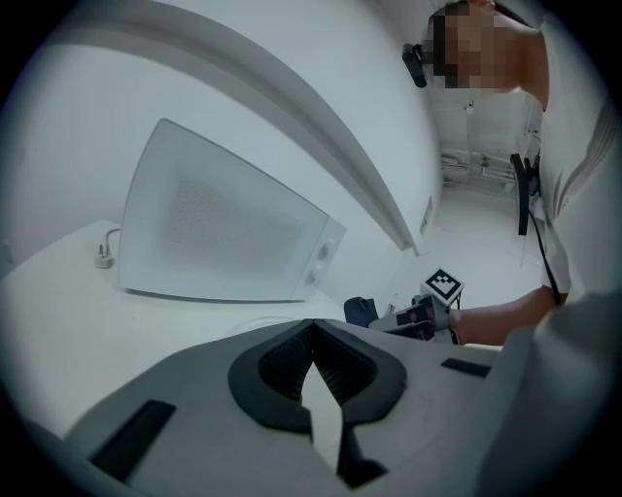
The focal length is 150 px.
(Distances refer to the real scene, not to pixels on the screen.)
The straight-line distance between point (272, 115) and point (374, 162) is 603 millimetres.
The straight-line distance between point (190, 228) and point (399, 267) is 2562 millimetres.
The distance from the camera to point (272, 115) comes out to 505 millimetres.
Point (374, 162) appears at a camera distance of 754 millimetres.
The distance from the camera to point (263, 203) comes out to 238 millimetres.
